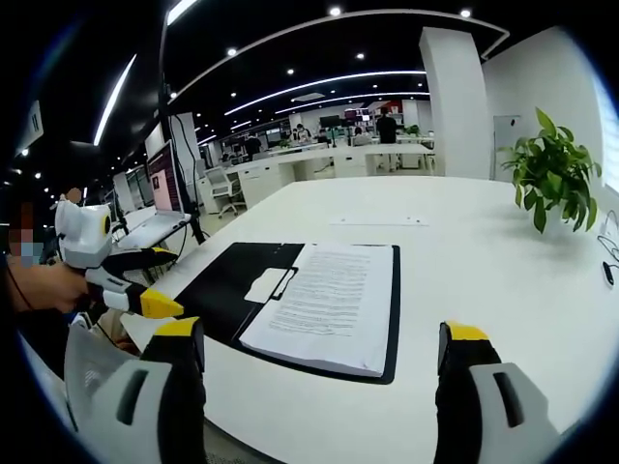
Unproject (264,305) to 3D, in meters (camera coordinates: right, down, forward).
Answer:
(-0.098, 0.127, 0.353)

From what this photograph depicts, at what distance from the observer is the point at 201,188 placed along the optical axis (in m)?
3.216

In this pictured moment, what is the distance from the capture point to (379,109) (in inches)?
214.04

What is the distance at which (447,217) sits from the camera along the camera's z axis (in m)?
0.530

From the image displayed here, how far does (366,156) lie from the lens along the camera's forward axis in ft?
7.335

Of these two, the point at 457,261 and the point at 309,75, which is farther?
the point at 309,75

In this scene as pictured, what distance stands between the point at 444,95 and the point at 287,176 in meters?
2.477

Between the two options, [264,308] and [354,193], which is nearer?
[264,308]

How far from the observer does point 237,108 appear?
15.518ft

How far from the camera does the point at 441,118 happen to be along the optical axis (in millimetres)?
1937

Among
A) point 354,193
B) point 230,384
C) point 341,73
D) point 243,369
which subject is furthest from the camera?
point 341,73

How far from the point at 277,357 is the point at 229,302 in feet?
0.575

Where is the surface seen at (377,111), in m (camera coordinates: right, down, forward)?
(1.924, -4.028, 5.473)

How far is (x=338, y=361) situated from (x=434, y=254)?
30.7 cm

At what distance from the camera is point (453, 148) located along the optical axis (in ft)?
6.616

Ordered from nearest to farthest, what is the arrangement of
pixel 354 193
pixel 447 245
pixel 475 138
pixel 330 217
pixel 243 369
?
1. pixel 243 369
2. pixel 447 245
3. pixel 330 217
4. pixel 354 193
5. pixel 475 138

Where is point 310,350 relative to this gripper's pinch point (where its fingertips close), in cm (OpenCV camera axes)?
(-1.3, 9.2, 12.1)

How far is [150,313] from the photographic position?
14.5cm

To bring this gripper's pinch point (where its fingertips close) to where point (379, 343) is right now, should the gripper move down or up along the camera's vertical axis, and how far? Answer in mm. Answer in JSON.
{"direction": "down", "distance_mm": 81}

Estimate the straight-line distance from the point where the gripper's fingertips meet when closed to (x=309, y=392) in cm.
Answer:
15.1

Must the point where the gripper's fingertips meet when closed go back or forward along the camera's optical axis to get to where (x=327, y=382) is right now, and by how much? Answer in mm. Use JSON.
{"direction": "forward", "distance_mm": 85}

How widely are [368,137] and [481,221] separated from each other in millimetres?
3799

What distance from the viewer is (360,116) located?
173.22 inches

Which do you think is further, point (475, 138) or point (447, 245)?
point (475, 138)

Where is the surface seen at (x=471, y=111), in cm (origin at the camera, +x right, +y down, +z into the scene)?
(195.8, -159.8, 166.6)

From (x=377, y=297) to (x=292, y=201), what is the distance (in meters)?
0.666

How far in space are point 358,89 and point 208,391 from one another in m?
7.080
